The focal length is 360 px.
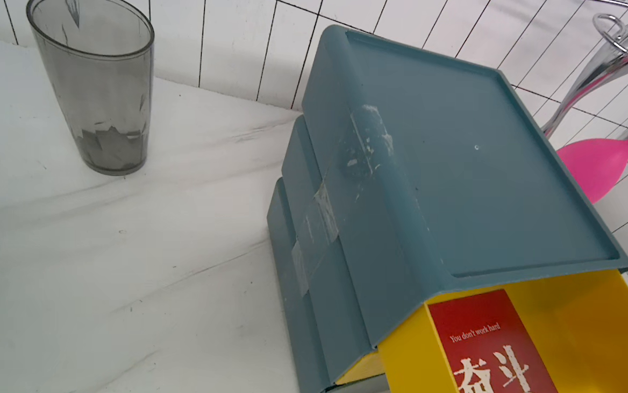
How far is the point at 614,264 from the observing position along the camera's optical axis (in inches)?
8.52

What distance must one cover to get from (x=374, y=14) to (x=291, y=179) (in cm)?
27.9

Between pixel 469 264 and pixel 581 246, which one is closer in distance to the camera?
pixel 469 264

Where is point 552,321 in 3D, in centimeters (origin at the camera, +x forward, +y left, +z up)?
(27.0, -19.8, -9.6)

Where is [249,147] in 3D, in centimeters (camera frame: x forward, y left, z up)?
(49.1, 8.0, 5.6)

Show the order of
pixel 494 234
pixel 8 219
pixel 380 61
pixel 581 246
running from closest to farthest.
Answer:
pixel 494 234
pixel 581 246
pixel 380 61
pixel 8 219

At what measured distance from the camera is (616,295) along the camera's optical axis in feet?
0.773

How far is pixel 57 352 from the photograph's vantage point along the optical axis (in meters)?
0.292

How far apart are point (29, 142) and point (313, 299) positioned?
1.067ft

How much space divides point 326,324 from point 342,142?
0.123 meters

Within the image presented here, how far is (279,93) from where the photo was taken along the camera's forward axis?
0.560 metres

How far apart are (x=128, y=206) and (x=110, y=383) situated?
0.533 feet

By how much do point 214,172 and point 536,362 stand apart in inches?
14.72

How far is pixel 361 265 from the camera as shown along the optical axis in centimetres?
21.6

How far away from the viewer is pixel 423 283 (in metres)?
0.164

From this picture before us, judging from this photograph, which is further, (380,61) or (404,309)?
(380,61)

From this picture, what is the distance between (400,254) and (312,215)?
114mm

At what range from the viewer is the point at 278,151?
504 mm

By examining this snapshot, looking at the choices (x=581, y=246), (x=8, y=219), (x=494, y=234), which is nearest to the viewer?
(x=494, y=234)

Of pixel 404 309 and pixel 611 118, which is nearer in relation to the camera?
pixel 404 309

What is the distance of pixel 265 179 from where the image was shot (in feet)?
1.536

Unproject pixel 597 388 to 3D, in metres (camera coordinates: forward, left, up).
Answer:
(0.240, -0.217, -0.137)

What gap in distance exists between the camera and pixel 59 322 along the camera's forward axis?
30.6 centimetres
